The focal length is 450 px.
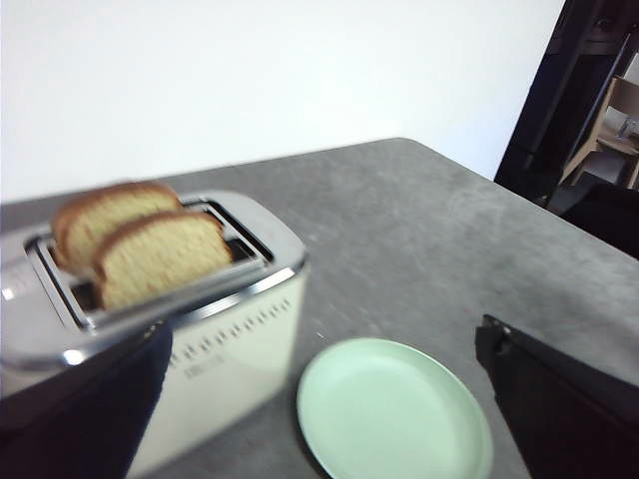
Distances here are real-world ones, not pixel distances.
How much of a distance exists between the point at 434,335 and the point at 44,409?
0.57 meters

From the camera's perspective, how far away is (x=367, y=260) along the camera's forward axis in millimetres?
727

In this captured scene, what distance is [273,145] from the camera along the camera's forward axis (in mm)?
956

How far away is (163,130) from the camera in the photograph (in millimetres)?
774

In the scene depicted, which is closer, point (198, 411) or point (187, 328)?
point (187, 328)

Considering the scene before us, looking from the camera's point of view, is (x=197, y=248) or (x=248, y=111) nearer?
(x=197, y=248)

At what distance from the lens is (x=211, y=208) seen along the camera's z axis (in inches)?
17.24

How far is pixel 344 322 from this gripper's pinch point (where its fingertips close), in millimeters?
478

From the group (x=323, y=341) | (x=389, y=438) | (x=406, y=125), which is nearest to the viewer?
(x=389, y=438)

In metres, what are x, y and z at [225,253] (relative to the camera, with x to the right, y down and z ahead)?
(-0.085, 0.012, 0.379)

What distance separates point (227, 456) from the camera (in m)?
0.43

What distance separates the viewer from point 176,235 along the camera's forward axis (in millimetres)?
347

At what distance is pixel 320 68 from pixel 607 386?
3.022 feet

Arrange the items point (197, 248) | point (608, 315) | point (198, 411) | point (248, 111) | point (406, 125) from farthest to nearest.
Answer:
point (406, 125) > point (248, 111) > point (608, 315) > point (198, 411) > point (197, 248)

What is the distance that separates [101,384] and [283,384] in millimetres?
418

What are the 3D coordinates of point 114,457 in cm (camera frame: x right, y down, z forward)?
(-4.7, 4.8, 10.0)

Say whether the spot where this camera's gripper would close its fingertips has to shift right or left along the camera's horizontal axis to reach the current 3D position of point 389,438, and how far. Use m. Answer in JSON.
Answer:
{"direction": "right", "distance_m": 0.064}

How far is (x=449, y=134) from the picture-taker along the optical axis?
1.38 metres

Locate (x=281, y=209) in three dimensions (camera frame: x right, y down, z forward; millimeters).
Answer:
(-81, -55, 799)

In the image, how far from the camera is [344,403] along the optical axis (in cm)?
48.9

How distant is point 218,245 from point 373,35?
76.8 cm

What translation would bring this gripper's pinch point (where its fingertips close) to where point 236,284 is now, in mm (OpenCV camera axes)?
(-72, 9, 226)

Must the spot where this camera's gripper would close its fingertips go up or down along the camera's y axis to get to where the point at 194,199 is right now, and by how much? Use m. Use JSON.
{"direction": "up", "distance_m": 0.067}

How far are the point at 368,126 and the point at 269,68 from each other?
0.35 metres

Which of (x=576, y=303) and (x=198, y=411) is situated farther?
(x=576, y=303)

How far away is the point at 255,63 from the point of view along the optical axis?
821 mm

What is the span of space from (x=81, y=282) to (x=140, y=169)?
0.50m
